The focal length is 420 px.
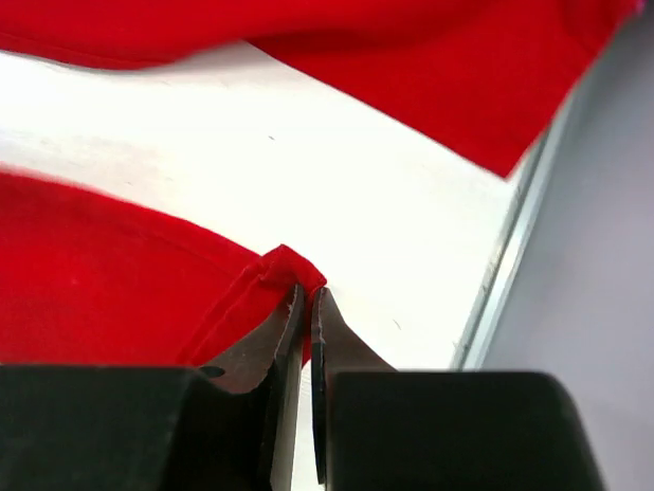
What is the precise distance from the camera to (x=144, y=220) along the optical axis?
0.936 ft

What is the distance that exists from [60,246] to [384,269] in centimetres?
23.3

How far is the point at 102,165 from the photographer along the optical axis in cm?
30.5

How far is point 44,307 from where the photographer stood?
281 mm

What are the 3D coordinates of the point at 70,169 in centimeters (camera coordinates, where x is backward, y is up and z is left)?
(-30.3, 5.6, 18.9)

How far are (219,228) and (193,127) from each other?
0.255ft

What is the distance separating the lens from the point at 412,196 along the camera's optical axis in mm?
326

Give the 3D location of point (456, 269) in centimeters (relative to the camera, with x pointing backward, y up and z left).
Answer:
(-33.1, -1.9, -10.4)

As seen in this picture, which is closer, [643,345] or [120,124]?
[643,345]

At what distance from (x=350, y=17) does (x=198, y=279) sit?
0.211m

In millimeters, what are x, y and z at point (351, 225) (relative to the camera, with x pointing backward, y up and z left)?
(-323, 15, -19)

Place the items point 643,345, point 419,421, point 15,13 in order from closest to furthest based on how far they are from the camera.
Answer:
point 419,421, point 643,345, point 15,13

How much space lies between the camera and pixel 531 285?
34.3 centimetres

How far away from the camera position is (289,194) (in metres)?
0.318

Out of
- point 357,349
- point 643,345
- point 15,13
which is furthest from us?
point 15,13

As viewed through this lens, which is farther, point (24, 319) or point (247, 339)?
point (24, 319)

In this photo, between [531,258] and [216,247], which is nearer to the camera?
[216,247]

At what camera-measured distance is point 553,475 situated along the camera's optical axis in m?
0.029

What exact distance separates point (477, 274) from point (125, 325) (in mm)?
268

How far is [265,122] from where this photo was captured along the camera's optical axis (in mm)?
315

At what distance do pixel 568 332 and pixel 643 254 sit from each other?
0.073m

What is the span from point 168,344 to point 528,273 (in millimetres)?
289

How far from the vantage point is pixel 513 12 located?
12.08 inches
